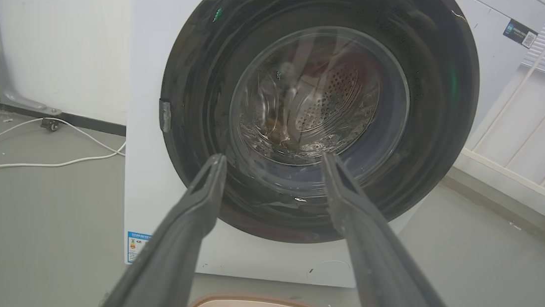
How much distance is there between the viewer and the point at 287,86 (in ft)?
1.428

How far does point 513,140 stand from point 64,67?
7.462 feet

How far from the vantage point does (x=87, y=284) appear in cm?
54.7

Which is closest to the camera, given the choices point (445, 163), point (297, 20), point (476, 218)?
point (297, 20)

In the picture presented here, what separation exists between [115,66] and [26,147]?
421 millimetres

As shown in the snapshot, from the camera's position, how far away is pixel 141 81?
366 millimetres

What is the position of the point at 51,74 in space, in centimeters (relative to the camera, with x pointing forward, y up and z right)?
(90.1, 29.8, -84.1)

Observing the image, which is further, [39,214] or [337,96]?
[39,214]

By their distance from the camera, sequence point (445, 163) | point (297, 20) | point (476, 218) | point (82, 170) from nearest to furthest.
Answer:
point (297, 20), point (445, 163), point (82, 170), point (476, 218)

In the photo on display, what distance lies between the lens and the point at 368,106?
449 mm

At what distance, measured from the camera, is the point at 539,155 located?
128.1cm

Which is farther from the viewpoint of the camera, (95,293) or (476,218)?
(476,218)

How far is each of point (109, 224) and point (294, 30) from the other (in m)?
0.709

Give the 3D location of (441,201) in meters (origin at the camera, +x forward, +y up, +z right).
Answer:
(1.324, -0.268, 0.945)

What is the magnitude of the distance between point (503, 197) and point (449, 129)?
1.521m

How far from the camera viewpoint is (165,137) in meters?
0.375

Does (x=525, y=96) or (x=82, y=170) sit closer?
(x=82, y=170)

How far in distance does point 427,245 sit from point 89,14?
4.987ft

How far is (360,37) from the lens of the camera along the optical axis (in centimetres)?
35.5

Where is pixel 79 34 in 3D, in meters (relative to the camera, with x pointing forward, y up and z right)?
(0.830, 0.419, -0.678)

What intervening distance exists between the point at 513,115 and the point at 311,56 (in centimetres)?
164.1

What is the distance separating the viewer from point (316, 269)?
0.637 m

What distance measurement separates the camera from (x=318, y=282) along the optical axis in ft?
2.187
